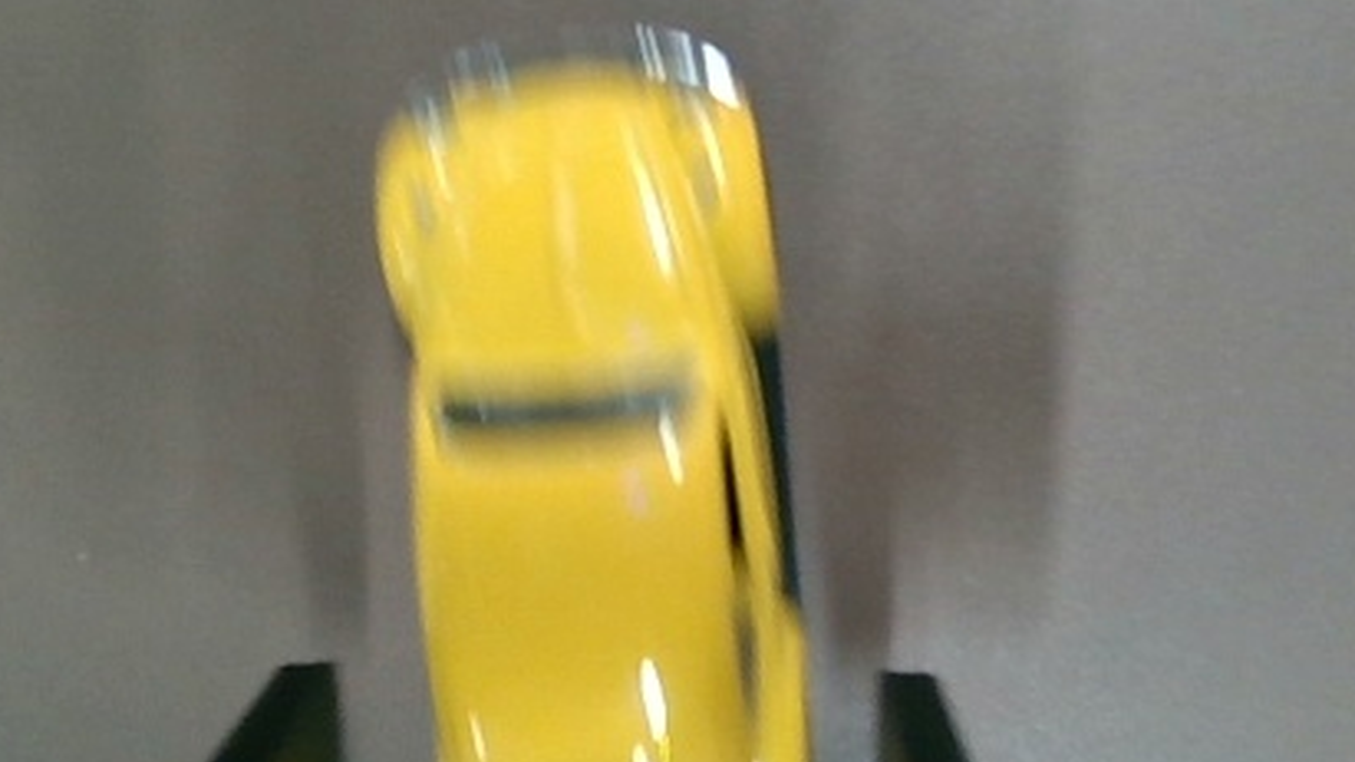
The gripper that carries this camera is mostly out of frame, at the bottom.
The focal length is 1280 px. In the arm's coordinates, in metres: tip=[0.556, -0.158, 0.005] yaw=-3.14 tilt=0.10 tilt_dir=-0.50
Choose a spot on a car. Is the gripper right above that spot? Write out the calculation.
Car: at (598, 559)
Spot straight below the gripper: (616, 727)
Offset right in the image ≈ 0.004 m
Offset up in the image ≈ 0.034 m
Image right, in the arm's axes = (cos(yaw), sin(yaw)) = (cos(-3.14), sin(-3.14)) = (-1.000, -0.002)
Image up, in the arm's axes = (-sin(yaw), cos(yaw)) = (0.002, -1.000)
Move = offset right * image right + offset up * image up = 0.004 * (-1.000, -0.002) + 0.034 * (0.002, -1.000) = (-0.004, -0.034) m
Target = tip + move = (0.556, -0.158) + (-0.004, -0.034) = (0.552, -0.192) m
Distance to move = sqrt((-0.004)^2 + (-0.034)^2) = 0.034 m
Lined up (within 0.02 m)? 0.034 >= 0.02, so no
